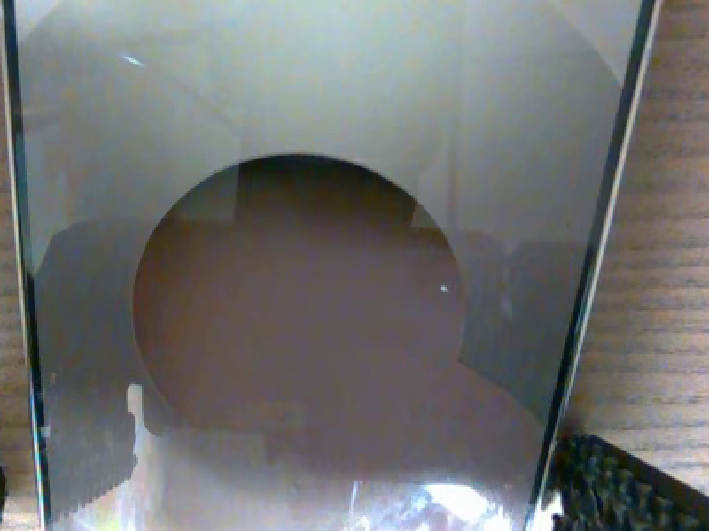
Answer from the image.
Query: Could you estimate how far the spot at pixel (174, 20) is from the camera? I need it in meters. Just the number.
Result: 0.070
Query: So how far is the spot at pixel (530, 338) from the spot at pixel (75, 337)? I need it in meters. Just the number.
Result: 0.068
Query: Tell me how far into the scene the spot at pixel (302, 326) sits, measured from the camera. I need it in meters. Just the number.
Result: 0.085
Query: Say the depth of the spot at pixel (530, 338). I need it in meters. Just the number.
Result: 0.089
